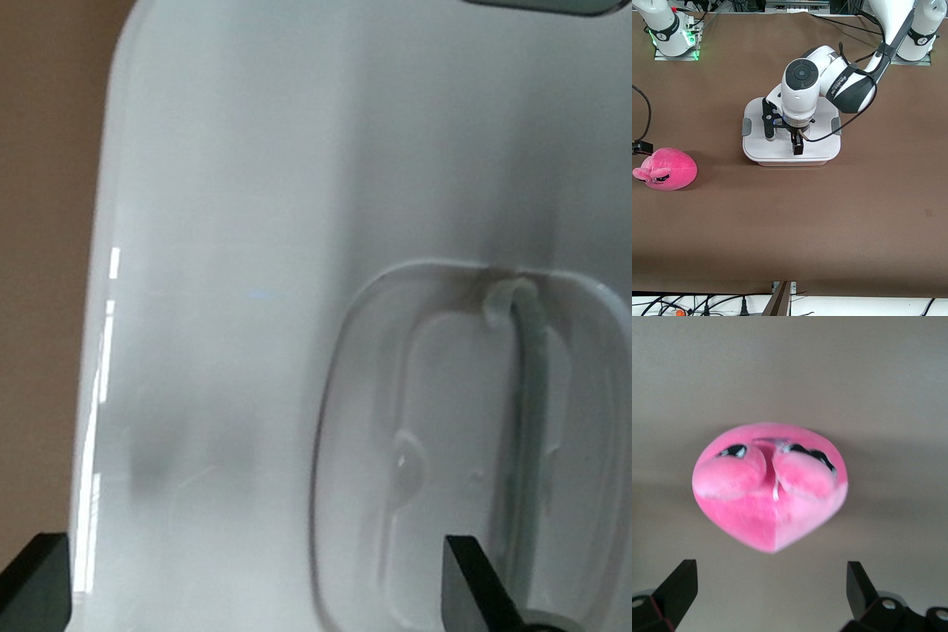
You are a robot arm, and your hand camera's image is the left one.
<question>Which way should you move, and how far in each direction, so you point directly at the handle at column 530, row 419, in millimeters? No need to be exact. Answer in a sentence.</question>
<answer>Before approaching the handle at column 530, row 419, the arm must first move 83 mm to the right and 26 mm up.</answer>
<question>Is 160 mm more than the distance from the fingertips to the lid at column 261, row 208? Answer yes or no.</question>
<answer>Yes</answer>
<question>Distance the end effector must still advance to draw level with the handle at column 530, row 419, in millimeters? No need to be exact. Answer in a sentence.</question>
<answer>The remaining forward travel before the fingers are even with the handle at column 530, row 419 is 35 mm.</answer>
